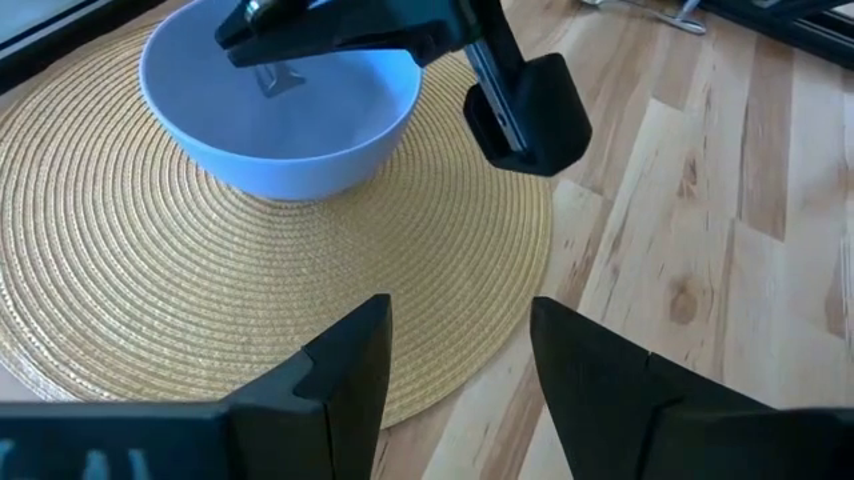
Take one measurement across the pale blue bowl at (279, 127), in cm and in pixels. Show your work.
True size ≈ 14.3 cm
Opposite edges: (139, 65), (396, 144)
Size in the image = sqrt((396 - 139)^2 + (144 - 65)^2) = 269 px
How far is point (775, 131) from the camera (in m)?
0.412
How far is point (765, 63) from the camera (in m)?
0.471
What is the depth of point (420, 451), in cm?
22.5
